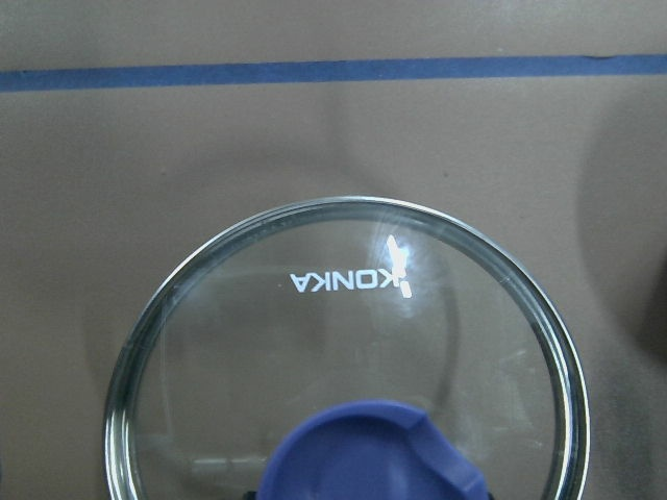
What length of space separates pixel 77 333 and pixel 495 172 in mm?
219

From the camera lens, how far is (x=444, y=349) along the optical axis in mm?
234

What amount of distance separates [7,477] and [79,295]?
9.8 cm

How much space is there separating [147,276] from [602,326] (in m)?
0.226

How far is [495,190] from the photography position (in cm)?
23.9

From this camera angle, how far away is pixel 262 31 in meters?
0.234

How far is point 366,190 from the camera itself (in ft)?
0.778

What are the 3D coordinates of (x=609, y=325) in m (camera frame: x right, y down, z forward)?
(0.137, 0.036, 0.241)

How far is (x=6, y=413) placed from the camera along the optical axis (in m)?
0.237

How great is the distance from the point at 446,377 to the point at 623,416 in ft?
0.307

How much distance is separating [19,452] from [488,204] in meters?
0.262

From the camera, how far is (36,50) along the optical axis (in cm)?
23.3

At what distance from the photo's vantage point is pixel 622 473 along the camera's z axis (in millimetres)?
242

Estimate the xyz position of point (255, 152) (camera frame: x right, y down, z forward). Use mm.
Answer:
(-38, -49, 236)

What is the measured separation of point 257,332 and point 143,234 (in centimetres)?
7.4

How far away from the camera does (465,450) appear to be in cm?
23.2

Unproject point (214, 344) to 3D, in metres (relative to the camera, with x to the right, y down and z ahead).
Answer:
(-0.057, 0.043, 0.230)

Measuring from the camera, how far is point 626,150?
0.239m
